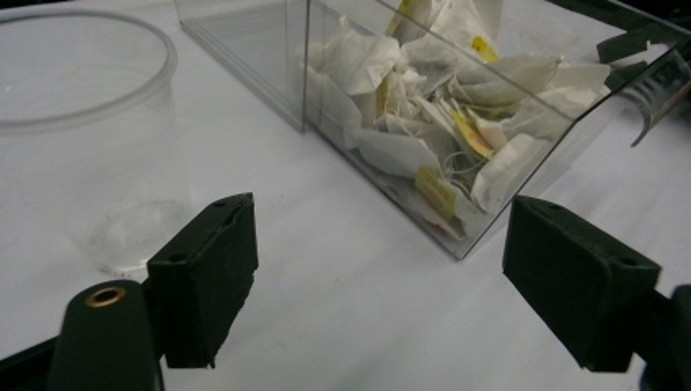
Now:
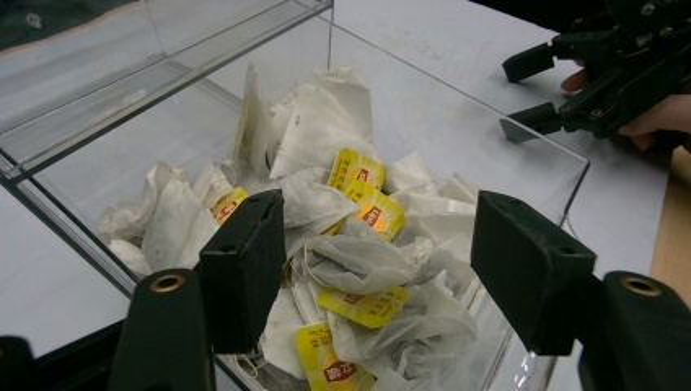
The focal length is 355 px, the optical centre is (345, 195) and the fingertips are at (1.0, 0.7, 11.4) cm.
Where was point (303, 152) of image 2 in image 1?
[451, 28]
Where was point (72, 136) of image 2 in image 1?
out of view
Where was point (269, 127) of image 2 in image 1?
[430, 6]
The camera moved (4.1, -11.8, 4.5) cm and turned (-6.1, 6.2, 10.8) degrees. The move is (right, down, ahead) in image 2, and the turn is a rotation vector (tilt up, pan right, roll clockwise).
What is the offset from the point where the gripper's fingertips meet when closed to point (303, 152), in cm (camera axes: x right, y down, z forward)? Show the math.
In image 1: (451, 28)
Lens distortion: small
With the camera's turn undone = (451, 28) rotated by (6.1, -6.2, -10.8) degrees = (378, -31)
Shift in y = -31 - 152 = -183 px
Pixels from centre = -31 - 195 = -226 px
Depth = (focal length * move down - pixels from centre * move ahead) / shift = (355 * (-11.8) - (-226) * 4.5) / (-183) = (-4189 - (-1017)) / (-183) = -3172 / (-183) = 17.3 cm
Right of the camera = (x - centre x) * depth / focal length = (303 - 345) * 17.3 / 355 = -2.0 cm
Down from the camera = (y - centre y) * depth / focal length = (152 - 195) * 17.3 / 355 = -2.1 cm
From the fingertips = (right, down, depth) - fingertips = (-2.0, -2.1, 17.3) - (1.0, 0.7, 11.4) = (-3.0, -2.8, 5.9) cm
Between the fingers? no
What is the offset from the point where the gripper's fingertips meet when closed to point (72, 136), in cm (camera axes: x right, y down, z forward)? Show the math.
In image 1: out of view, so can't triangulate
Estimated depth ≈ 11.1 cm
Right of the camera = (x - centre x) * depth / focal length = (72 - 345) * 11.1 / 355 = -8.5 cm
Down from the camera = (y - centre y) * depth / focal length = (136 - 195) * 11.1 / 355 = -1.8 cm
From the fingertips = (right, down, depth) - fingertips = (-8.5, -1.8, 11.1) - (1.0, 0.7, 11.4) = (-9.5, -2.5, -0.3) cm
Between the fingers? no
